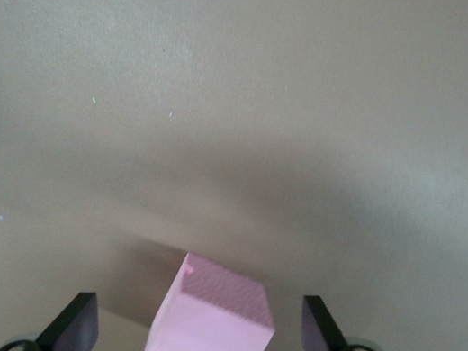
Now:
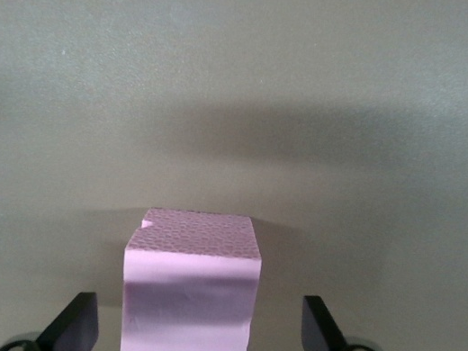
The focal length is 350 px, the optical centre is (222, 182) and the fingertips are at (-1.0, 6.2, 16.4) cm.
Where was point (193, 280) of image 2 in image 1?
[218, 330]
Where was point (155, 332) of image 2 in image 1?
out of view
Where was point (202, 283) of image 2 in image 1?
[223, 335]
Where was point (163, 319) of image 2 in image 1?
out of view
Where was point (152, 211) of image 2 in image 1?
[190, 256]
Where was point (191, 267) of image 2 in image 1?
[220, 321]
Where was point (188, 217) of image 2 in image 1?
[218, 271]
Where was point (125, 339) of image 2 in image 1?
out of view
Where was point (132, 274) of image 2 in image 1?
[173, 312]
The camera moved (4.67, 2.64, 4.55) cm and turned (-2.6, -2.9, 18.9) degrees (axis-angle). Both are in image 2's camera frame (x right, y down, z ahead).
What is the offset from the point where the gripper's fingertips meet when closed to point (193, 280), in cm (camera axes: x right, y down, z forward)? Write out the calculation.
Same point in image 1: (218, 330)
Lens distortion: small
With the camera's turn undone = (218, 330) rotated by (2.6, 2.9, -18.9) degrees = (280, 303)
Parallax in x = 280 − 193 = 87 px
Pixels from centre = 280 − 222 = 58 px
Depth = (focal length × move right − pixels from centre × move ahead) ÷ parallax = (350 × 4.67 − 58 × 4.55) ÷ 87 = (1634.5 − 263.9) ÷ 87 = 1370.6 ÷ 87 = 15.8 cm
Right of the camera = (x − centre x) × depth ÷ focal length = (193 − 222) × 15.8 ÷ 350 = -1.3 cm
Down from the camera = (y − centre y) × depth ÷ focal length = (280 − 182) × 15.8 ÷ 350 = 4.4 cm
From the fingertips = (right, down, depth) − fingertips = (-1.3, 4.4, 15.8) − (-1.0, 6.2, 16.4) = (-0.3, -1.8, -0.6) cm
Is that point where the fingertips would close? no
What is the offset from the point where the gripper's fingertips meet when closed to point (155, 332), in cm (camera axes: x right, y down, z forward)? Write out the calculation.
Same point in image 1: out of view, so can't triangulate
Depth by eye ≈ 16.0 cm
Right of the camera = (x − centre x) × depth ÷ focal length = (155 − 222) × 16.0 ÷ 350 = -3.1 cm
Down from the camera = (y − centre y) × depth ÷ focal length = (332 − 182) × 16.0 ÷ 350 = 6.9 cm
From the fingertips = (right, down, depth) − fingertips = (-3.1, 6.9, 16.0) − (-1.0, 6.2, 16.4) = (-2.1, 0.7, -0.4) cm
Is that point where the fingertips would close? maybe
